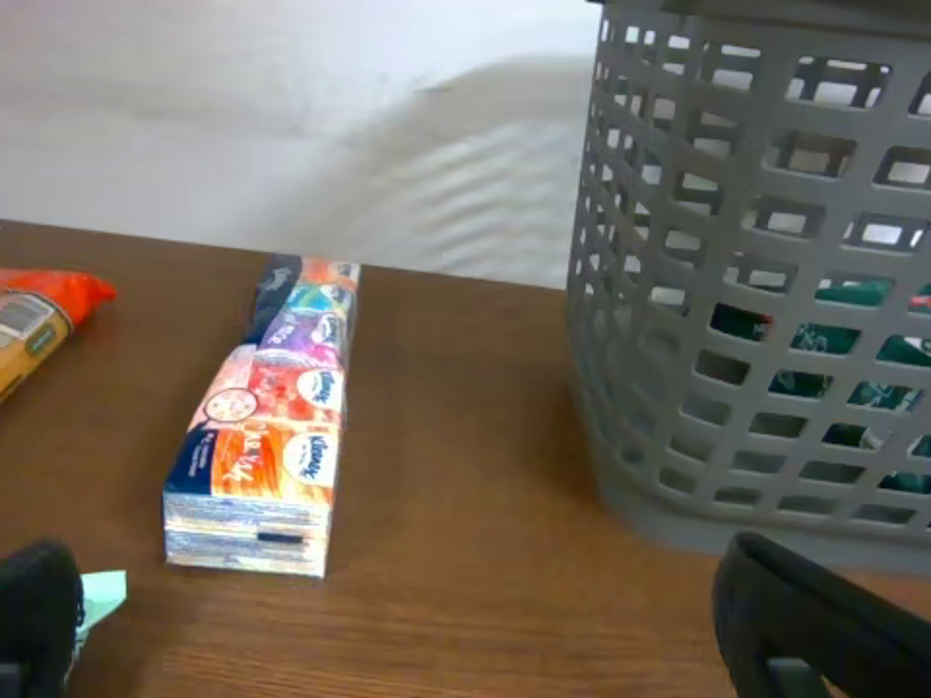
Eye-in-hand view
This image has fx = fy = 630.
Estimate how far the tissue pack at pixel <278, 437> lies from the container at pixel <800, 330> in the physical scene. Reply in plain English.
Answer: The distance separating the container at pixel <800, 330> and the tissue pack at pixel <278, 437> is roughly 23.1 centimeters.
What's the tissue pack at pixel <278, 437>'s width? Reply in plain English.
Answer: In reality, the tissue pack at pixel <278, 437> is 7.2 centimeters wide.
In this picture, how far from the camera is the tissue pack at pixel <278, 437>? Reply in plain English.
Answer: The z-distance from the camera to the tissue pack at pixel <278, 437> is 30.0 centimeters.
